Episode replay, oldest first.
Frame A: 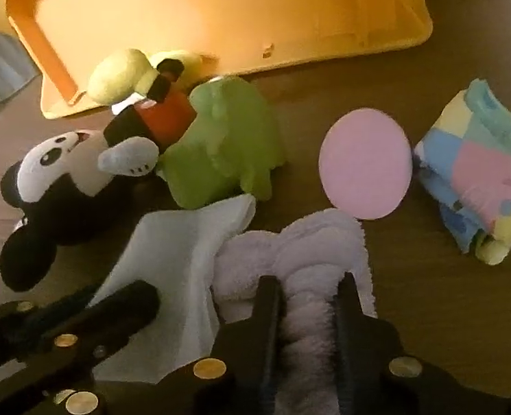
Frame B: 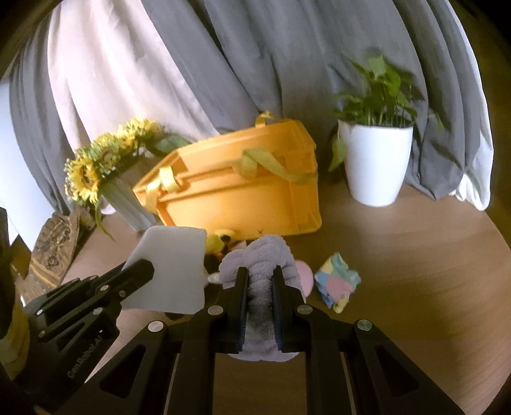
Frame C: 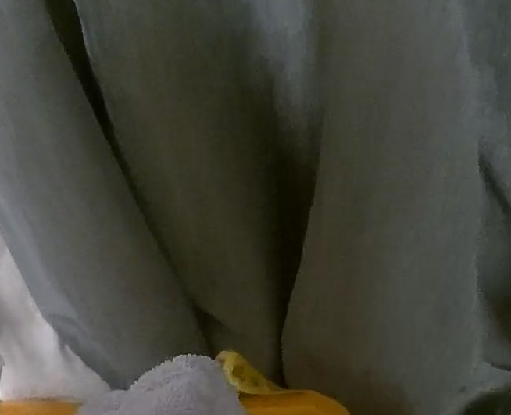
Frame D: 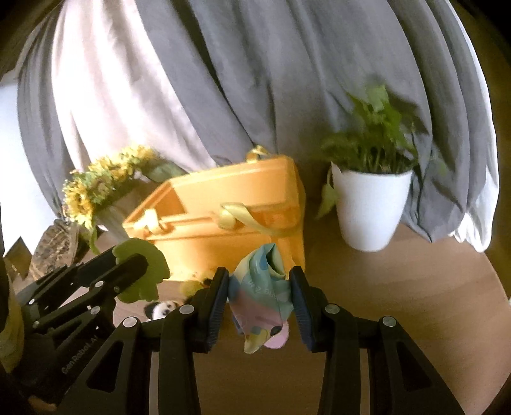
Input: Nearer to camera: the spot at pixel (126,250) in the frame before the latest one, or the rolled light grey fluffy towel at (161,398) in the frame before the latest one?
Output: the rolled light grey fluffy towel at (161,398) in the frame before the latest one
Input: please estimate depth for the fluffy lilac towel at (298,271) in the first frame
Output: 12.1 cm
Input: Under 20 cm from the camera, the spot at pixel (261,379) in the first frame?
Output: yes
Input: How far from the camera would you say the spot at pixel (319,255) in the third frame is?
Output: 23.1 cm
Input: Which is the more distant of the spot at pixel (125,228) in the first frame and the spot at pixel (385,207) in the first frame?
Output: the spot at pixel (125,228) in the first frame
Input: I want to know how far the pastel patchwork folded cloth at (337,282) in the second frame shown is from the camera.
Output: 19.5 cm
